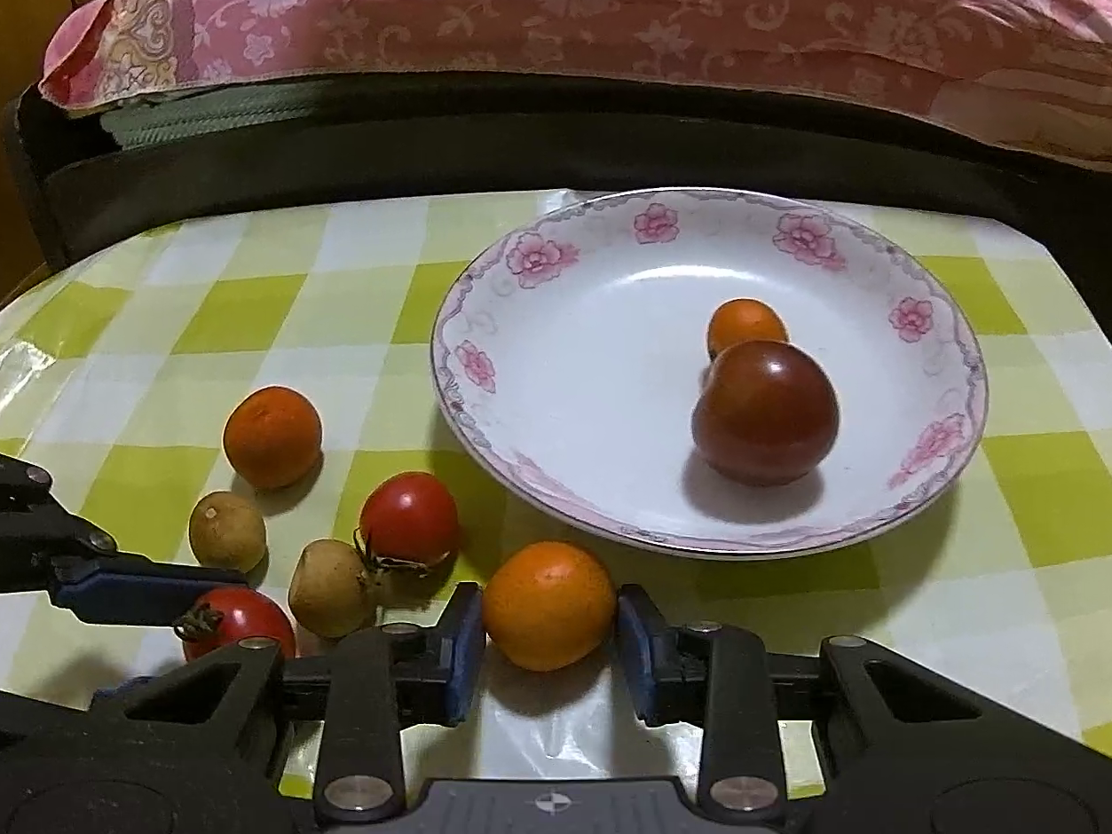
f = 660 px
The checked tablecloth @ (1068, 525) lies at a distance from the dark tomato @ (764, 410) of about 0.123 meters.
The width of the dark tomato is 0.040 meters.
